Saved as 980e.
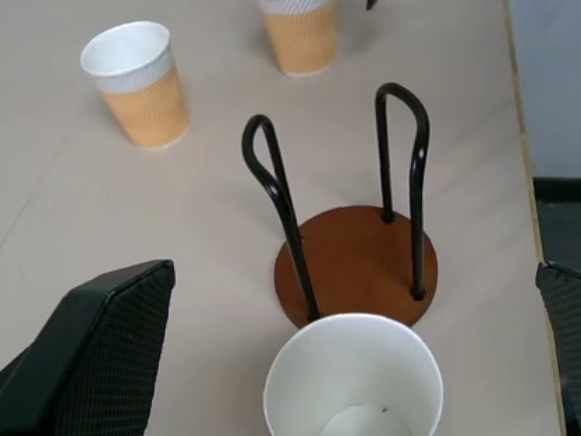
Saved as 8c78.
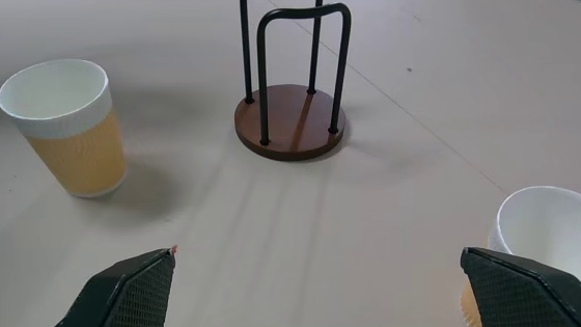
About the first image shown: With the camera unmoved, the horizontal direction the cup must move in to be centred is right.
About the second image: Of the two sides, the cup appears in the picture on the left.
